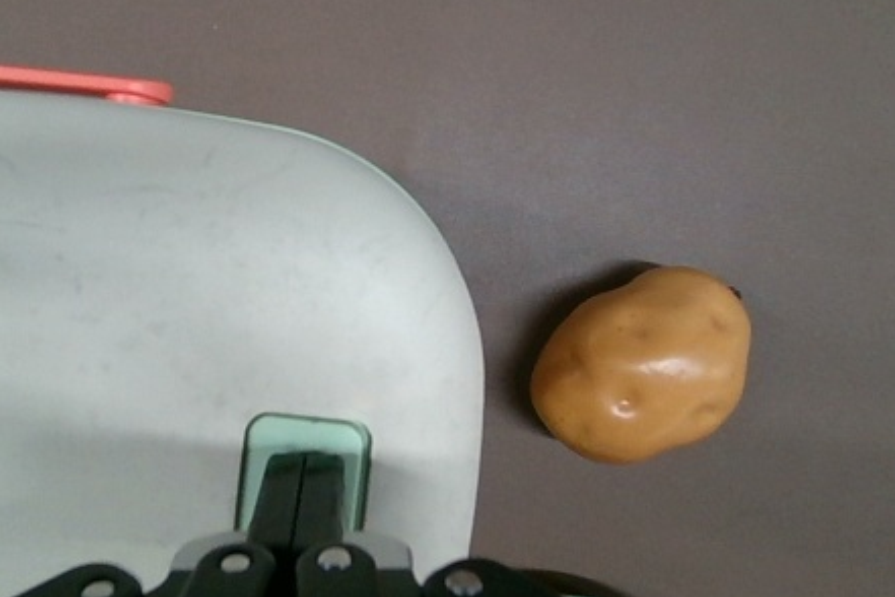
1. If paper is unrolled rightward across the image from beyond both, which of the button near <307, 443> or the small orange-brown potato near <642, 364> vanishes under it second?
the small orange-brown potato
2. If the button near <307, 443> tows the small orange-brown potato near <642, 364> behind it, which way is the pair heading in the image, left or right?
left
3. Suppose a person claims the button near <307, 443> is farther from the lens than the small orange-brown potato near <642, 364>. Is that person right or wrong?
wrong
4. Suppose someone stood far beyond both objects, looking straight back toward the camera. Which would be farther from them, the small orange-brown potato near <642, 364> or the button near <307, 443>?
the button
